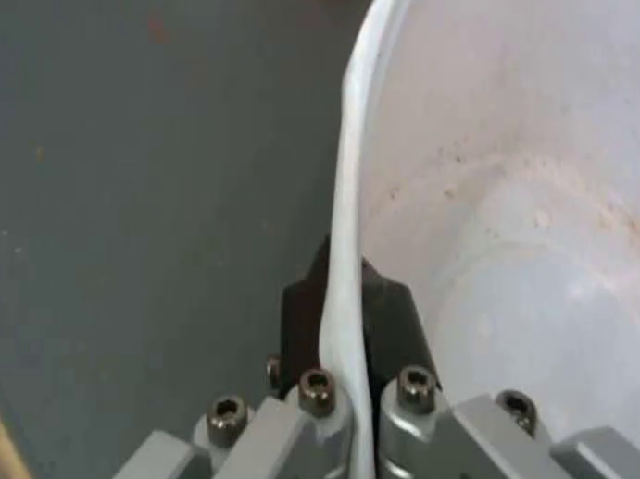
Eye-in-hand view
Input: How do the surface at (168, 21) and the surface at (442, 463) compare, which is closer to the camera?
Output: surface at (442, 463)
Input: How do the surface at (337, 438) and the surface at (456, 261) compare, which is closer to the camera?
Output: surface at (337, 438)
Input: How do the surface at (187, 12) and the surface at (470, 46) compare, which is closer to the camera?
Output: surface at (470, 46)
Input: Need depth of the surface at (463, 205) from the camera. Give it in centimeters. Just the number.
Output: 19.8
